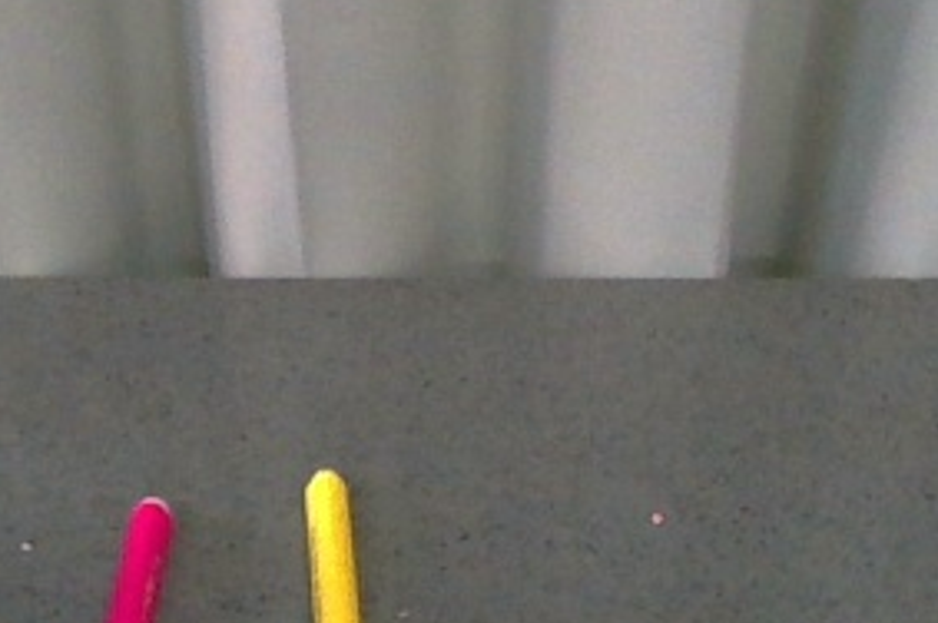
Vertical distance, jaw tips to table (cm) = 28.7
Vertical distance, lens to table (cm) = 35.6
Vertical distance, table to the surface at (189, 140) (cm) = 5.8
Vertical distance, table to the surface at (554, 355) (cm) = 0.0
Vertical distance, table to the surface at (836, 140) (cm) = 5.6
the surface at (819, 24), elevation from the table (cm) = 11.6
